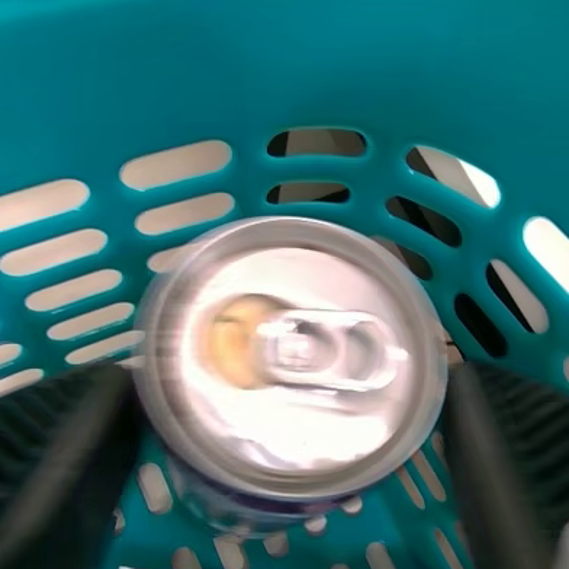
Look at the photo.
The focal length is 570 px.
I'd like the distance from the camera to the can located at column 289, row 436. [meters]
approximately 0.099 m
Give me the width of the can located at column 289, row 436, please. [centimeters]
approximately 5.7 cm
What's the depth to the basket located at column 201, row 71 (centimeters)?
approximately 11.1 cm
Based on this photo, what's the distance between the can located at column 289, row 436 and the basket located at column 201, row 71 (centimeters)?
approximately 7.3 cm
